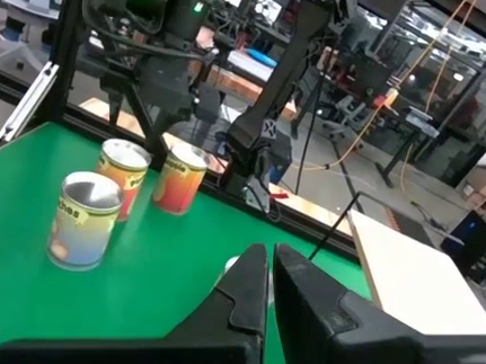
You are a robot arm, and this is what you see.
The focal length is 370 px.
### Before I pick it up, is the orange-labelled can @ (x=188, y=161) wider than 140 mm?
Nope

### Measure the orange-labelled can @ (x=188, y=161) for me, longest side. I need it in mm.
Approximately 117 mm

